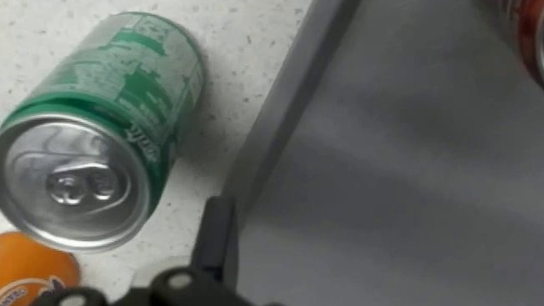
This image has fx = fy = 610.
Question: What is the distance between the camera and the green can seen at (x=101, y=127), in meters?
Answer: 0.189 m

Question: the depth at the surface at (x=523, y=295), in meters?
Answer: 0.342 m

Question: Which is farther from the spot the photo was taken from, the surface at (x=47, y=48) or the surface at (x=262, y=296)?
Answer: the surface at (x=262, y=296)

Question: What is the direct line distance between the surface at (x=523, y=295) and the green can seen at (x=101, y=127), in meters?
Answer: 0.263 m

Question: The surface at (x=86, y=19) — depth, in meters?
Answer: 0.280 m

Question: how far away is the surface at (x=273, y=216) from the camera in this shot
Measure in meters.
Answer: 0.325 m

